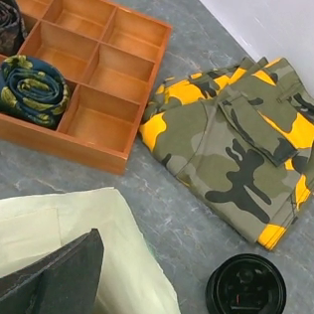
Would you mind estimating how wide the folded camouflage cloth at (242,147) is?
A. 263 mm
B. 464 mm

A.

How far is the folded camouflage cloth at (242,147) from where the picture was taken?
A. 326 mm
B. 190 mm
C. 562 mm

C.

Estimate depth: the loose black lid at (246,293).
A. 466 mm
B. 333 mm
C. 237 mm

A.

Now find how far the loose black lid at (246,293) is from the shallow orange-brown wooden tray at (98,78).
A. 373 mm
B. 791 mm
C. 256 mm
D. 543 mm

A.

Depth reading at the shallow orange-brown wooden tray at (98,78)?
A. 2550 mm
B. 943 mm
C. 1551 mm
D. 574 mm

D.

